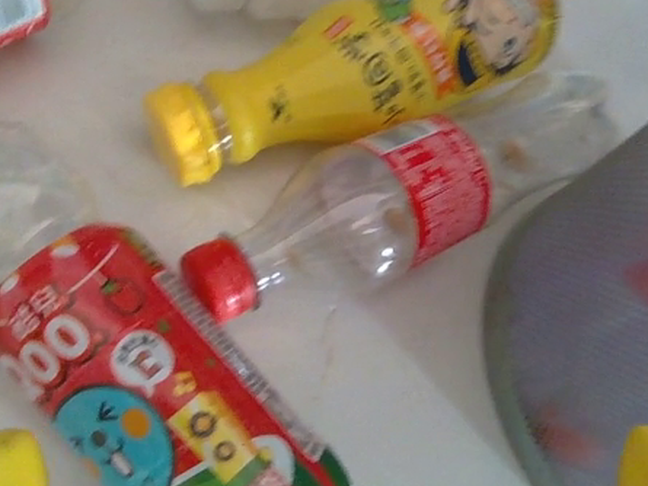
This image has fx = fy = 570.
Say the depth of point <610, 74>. Maybe 408 millimeters.
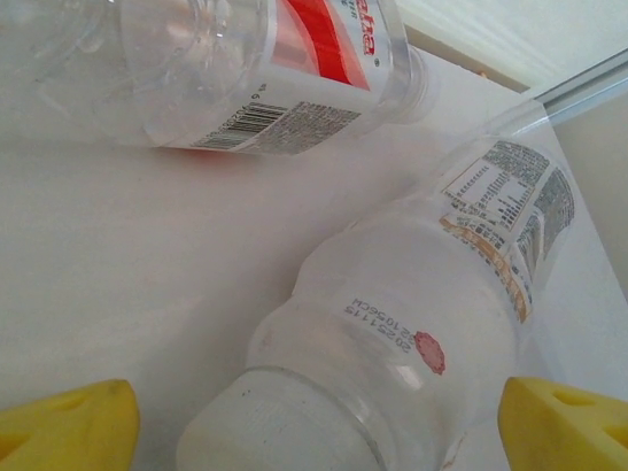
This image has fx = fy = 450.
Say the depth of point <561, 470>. Maybe 72 millimeters.
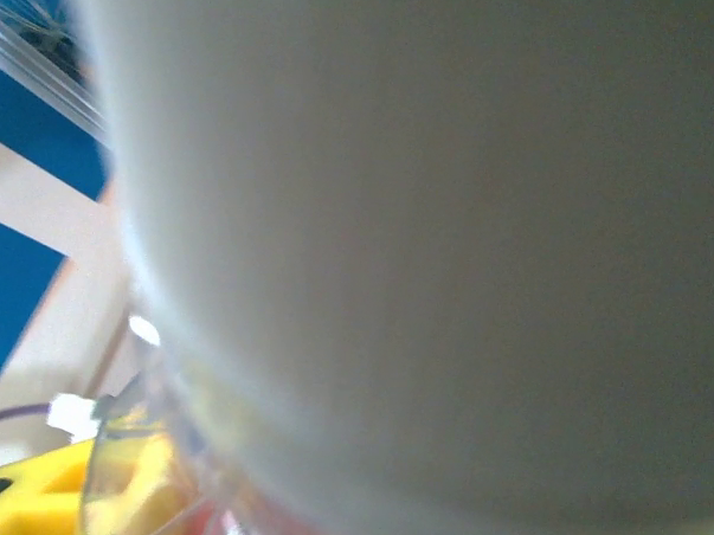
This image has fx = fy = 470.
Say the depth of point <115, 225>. Maybe 852 millimeters.
